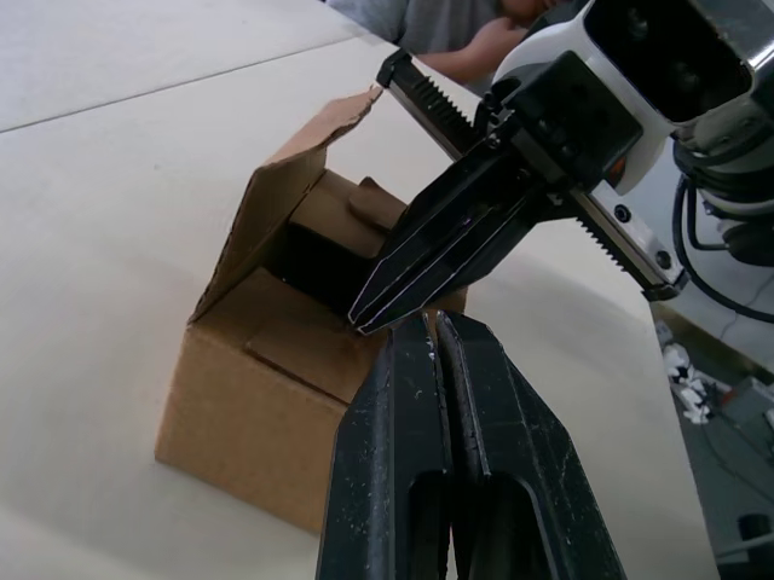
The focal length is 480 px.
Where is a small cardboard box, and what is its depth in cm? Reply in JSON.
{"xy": [272, 365], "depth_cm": 11.6}
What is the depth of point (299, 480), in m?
0.13
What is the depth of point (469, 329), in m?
0.08
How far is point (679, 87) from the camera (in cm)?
13.4
